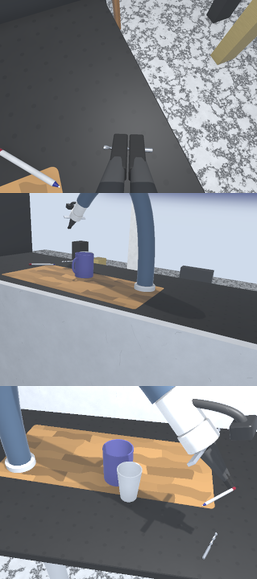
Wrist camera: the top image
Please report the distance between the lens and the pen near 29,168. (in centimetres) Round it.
about 27 cm
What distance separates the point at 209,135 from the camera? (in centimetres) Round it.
about 115 cm
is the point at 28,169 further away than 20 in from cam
no
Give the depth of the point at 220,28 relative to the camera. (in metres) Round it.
about 1.50 m
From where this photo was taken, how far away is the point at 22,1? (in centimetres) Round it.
about 37 cm
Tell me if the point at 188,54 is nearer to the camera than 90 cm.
no
